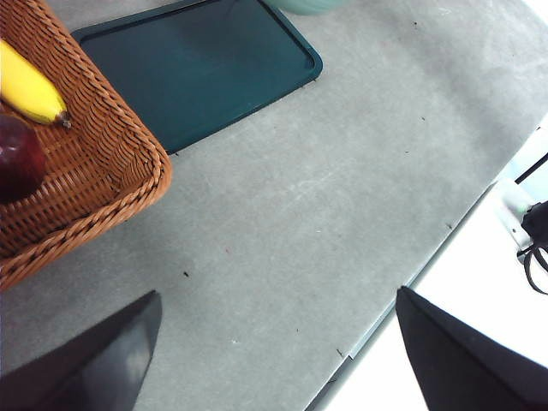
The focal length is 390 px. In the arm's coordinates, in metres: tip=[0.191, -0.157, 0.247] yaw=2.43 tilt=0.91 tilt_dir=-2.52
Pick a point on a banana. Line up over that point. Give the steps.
Banana: pixel (30, 85)
Spot straight below the gripper: (201, 378)
Offset right in the picture ~ -0.162 m
Offset up in the picture ~ 0.203 m
Picture right, in the arm's axes = (cos(yaw), sin(yaw)) = (cos(2.43), sin(2.43)) = (-0.757, 0.653)
Picture up, in the arm's axes = (-sin(yaw), cos(yaw)) = (-0.653, -0.757)
Move = offset right * picture right + offset up * picture up = -0.162 * (-0.757, 0.653) + 0.203 * (-0.653, -0.757) = (-0.010, -0.259) m
New position = tip + move = (0.191, -0.157) + (-0.010, -0.259) = (0.181, -0.416) m
Length of the move = sqrt((-0.010)**2 + (-0.259)**2) = 0.259 m
Lined up already (within 0.02 m)? 0.259 >= 0.02, so no
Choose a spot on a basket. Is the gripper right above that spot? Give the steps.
Basket: pixel (86, 187)
Spot straight below the gripper: (201, 378)
Offset right in the picture ~ -0.114 m
Offset up in the picture ~ 0.145 m
Picture right, in the arm's axes = (cos(yaw), sin(yaw)) = (cos(2.43), sin(2.43)) = (-0.757, 0.653)
Picture up, in the arm's axes = (-sin(yaw), cos(yaw)) = (-0.653, -0.757)
Move = offset right * picture right + offset up * picture up = -0.114 * (-0.757, 0.653) + 0.145 * (-0.653, -0.757) = (-0.008, -0.184) m
New position = tip + move = (0.191, -0.157) + (-0.008, -0.184) = (0.183, -0.341) m
Length of the move = sqrt((-0.008)**2 + (-0.184)**2) = 0.184 m
Lined up (within 0.02 m)? 0.184 >= 0.02, so no
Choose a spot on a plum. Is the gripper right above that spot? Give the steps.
Plum: pixel (17, 158)
Spot straight below the gripper: (201, 378)
Offset right in the picture ~ -0.148 m
Offset up in the picture ~ 0.129 m
Picture right, in the arm's axes = (cos(yaw), sin(yaw)) = (cos(2.43), sin(2.43)) = (-0.757, 0.653)
Picture up, in the arm's axes = (-sin(yaw), cos(yaw)) = (-0.653, -0.757)
Move = offset right * picture right + offset up * picture up = -0.148 * (-0.757, 0.653) + 0.129 * (-0.653, -0.757) = (0.028, -0.194) m
New position = tip + move = (0.191, -0.157) + (0.028, -0.194) = (0.219, -0.351) m
Length of the move = sqrt(0.028**2 + (-0.194)**2) = 0.196 m
Lined up (within 0.02 m)? 0.196 >= 0.02, so no
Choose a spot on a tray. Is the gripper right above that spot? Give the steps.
Tray: pixel (198, 68)
Spot straight below the gripper: (201, 378)
Offset right in the picture ~ -0.036 m
Offset up in the picture ~ 0.315 m
Picture right, in the arm's axes = (cos(yaw), sin(yaw)) = (cos(2.43), sin(2.43)) = (-0.757, 0.653)
Picture up, in the arm's axes = (-sin(yaw), cos(yaw)) = (-0.653, -0.757)
Move = offset right * picture right + offset up * picture up = -0.036 * (-0.757, 0.653) + 0.315 * (-0.653, -0.757) = (-0.178, -0.262) m
New position = tip + move = (0.191, -0.157) + (-0.178, -0.262) = (0.013, -0.419) m
Length of the move = sqrt((-0.178)**2 + (-0.262)**2) = 0.317 m
Lined up (within 0.02 m)? 0.317 >= 0.02, so no
